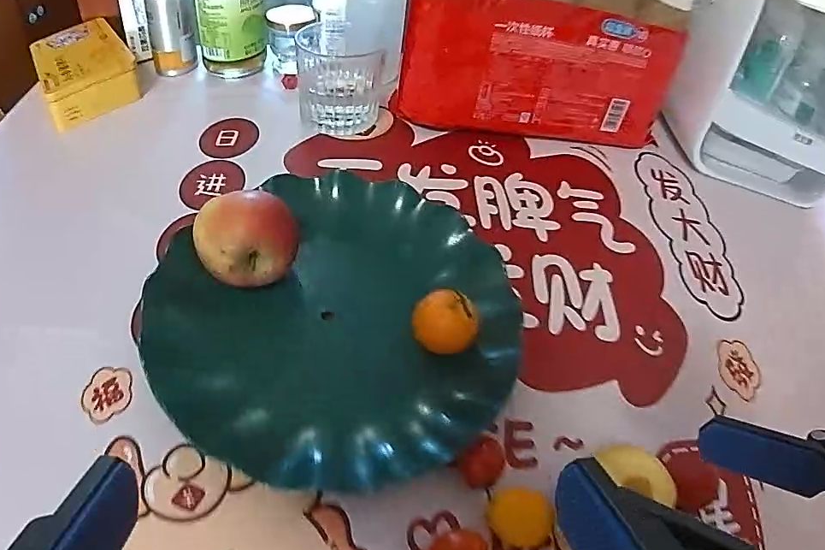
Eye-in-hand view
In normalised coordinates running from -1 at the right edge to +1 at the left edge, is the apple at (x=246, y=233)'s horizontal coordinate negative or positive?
positive

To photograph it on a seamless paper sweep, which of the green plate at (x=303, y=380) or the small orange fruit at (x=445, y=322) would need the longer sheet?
the green plate

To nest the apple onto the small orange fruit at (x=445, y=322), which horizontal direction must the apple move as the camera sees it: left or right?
right

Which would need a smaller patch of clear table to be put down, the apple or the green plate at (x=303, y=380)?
the apple

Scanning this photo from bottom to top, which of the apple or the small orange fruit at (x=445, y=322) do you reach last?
the apple

